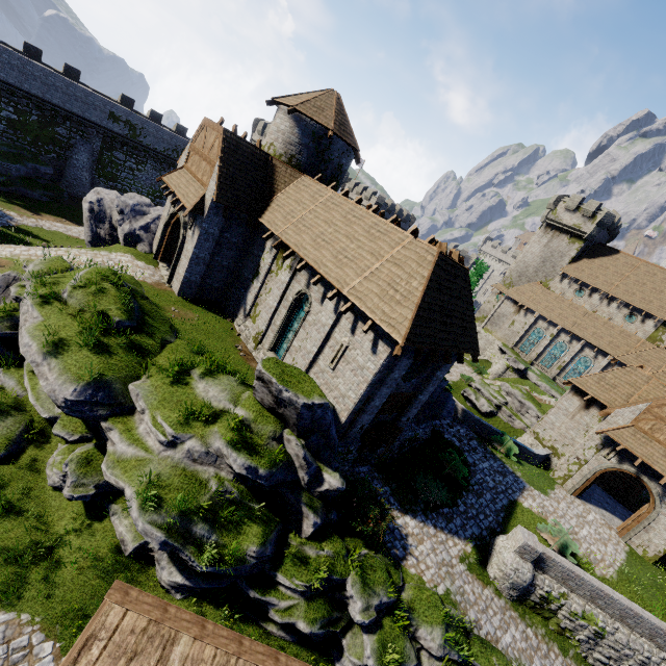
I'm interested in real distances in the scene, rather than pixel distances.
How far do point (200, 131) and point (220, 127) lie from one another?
2736 millimetres

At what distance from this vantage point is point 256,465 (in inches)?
416

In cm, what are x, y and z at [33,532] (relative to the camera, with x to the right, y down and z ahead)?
(-932, 621, 1038)

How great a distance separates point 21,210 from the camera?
27.4 metres

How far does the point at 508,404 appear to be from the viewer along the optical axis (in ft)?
107

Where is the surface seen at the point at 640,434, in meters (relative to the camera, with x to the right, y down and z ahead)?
(18.89, 6.23, 20.45)

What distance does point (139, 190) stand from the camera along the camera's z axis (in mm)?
39844

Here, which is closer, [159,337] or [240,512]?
[240,512]

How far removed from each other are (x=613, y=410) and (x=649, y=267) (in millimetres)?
30911

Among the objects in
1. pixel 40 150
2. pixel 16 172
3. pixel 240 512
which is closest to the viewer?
pixel 240 512

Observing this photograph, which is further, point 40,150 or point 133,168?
point 133,168

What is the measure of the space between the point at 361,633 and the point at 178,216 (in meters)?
22.1

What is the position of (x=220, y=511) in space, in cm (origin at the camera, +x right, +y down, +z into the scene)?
(-344, 543, 1014)

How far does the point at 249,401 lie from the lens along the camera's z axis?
12.1 metres

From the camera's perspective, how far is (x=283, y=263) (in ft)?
57.1

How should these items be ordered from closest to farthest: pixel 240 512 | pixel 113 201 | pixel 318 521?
1. pixel 240 512
2. pixel 318 521
3. pixel 113 201

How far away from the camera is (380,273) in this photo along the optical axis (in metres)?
13.5

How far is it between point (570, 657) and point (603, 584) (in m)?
3.69

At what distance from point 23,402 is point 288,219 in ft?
45.2

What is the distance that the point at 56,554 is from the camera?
10156 mm

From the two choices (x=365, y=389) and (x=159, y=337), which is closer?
(x=365, y=389)

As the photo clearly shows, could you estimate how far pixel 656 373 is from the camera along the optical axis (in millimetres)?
26812

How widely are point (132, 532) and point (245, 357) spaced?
8.55 meters
